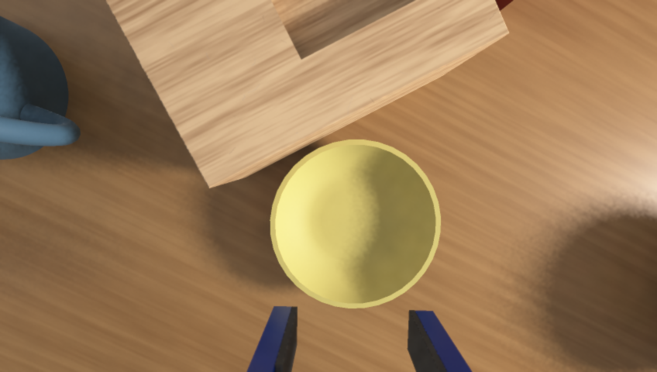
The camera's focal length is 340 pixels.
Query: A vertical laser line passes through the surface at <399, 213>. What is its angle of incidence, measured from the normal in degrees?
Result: Roughly 18 deg.
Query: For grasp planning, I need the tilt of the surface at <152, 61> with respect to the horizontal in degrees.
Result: Roughly 0 deg.
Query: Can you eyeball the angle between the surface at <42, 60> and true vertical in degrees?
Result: Roughly 3 deg.
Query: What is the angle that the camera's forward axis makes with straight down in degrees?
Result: Roughly 5 deg.
